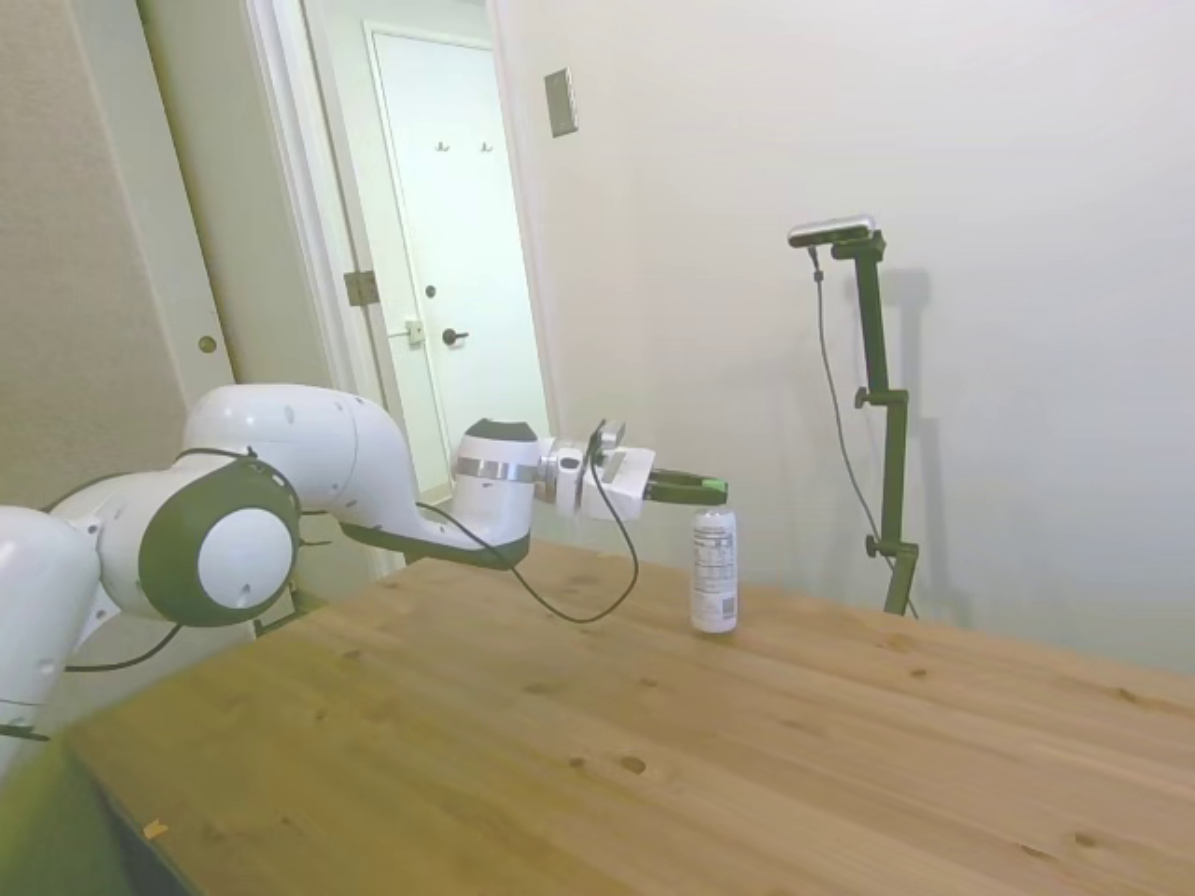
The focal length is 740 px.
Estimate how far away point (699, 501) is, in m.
0.916
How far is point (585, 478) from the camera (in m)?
0.867
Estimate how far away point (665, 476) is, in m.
0.952
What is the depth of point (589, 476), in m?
0.871
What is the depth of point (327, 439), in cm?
65.3
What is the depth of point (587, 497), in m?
0.866
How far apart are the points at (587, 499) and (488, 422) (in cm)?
14.7
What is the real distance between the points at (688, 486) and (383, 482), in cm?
37.7
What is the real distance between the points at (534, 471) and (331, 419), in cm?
27.1
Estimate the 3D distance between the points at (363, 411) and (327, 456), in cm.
6.5
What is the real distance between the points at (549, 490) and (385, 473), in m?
0.263
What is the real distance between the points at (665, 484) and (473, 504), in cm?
23.8
